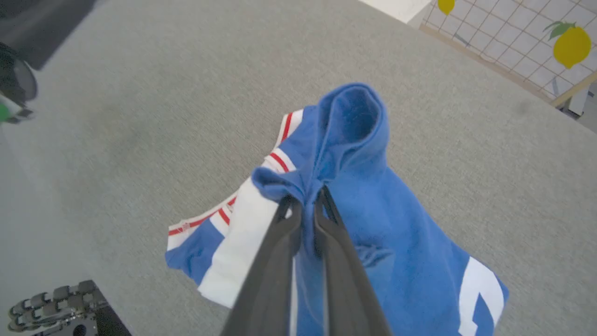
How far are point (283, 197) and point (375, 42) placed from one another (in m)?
0.29

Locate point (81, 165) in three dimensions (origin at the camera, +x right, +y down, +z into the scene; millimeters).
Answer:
(-247, -1, 252)

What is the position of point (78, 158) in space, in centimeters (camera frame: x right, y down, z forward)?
(-25.4, -0.9, 25.6)

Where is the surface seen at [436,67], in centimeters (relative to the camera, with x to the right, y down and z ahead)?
(17.3, -12.4, 28.6)

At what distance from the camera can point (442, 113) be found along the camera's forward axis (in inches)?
10.01

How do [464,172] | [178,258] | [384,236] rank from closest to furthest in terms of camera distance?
[384,236], [178,258], [464,172]

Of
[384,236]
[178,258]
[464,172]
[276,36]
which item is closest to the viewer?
[384,236]

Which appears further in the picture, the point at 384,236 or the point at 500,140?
the point at 500,140

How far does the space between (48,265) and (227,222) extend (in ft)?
0.66

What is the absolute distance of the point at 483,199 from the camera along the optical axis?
0.21 meters

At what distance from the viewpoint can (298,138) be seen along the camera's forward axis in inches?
8.55

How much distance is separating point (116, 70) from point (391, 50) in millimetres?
361

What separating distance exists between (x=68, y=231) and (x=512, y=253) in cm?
42.9

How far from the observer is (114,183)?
0.24 m

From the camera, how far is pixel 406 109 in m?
0.26

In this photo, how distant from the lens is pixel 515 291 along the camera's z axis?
0.18 metres

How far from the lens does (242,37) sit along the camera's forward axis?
303 millimetres

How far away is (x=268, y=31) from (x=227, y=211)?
0.802 ft

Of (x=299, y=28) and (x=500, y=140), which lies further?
(x=299, y=28)

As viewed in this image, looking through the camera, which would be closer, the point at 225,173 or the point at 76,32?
the point at 225,173

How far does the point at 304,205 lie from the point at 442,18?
2.898 feet

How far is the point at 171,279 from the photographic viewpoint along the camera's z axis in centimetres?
20.6

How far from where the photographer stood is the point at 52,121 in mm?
274
